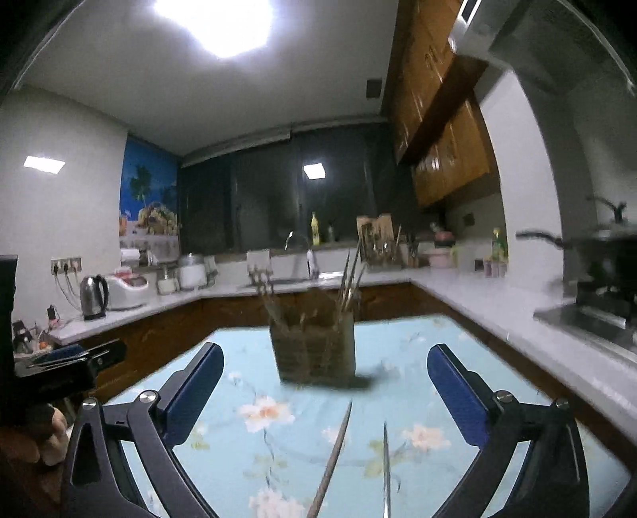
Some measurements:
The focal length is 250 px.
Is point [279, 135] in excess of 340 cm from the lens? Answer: Nope.
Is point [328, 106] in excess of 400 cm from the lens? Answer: Nope.
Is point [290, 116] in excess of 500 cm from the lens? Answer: Nope.
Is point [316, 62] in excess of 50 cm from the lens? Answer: Yep.
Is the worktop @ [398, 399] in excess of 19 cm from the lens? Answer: Yep.
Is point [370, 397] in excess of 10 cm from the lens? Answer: Yep.
